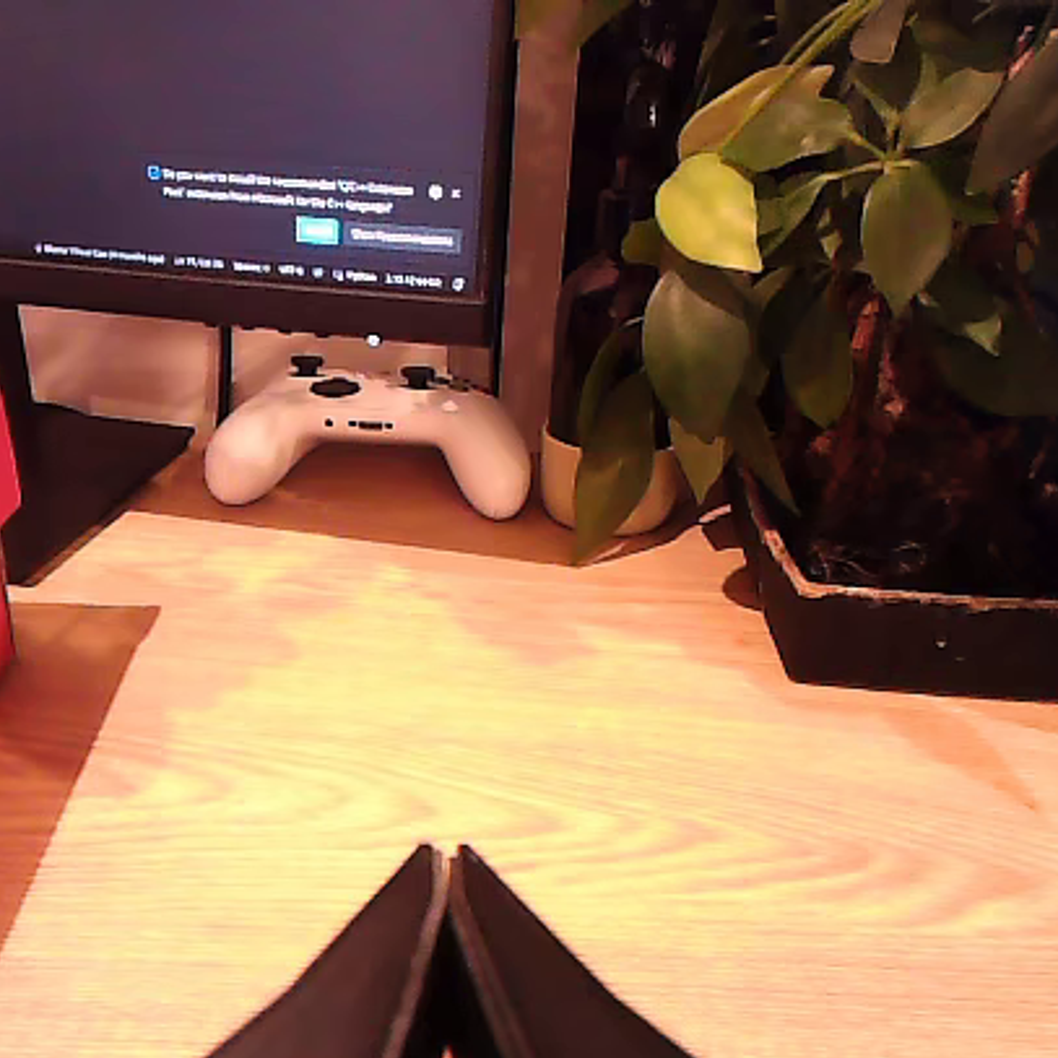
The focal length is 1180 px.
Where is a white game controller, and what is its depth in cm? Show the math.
Position in the image: (310, 409)
Edges: (218, 427), (524, 444)
Span in pixels = sqrt((524 - 218)**2 + (444 - 427)**2) = 306 px
Actual span ~ 14.8 cm
Depth = focal length * actual span / span in pixels = 1180 * 14.8 / 306 = 57.1 cm
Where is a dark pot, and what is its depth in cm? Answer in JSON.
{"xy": [840, 635], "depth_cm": 42.8}
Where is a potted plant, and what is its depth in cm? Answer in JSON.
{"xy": [916, 235], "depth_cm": 35.5}
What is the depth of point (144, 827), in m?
0.362
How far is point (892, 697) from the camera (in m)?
0.436
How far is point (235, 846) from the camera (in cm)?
35.6
